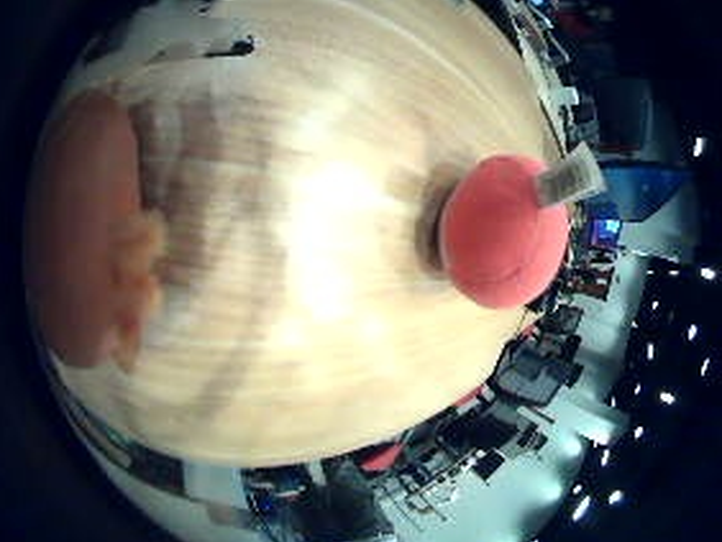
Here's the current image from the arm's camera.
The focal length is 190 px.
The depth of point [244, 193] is 90 mm.
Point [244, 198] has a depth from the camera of 91 mm.
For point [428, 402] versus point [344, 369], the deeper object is point [428, 402].
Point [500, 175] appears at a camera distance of 91 mm.
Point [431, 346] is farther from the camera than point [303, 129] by 114 mm.
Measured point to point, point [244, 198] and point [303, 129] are 52 mm apart.
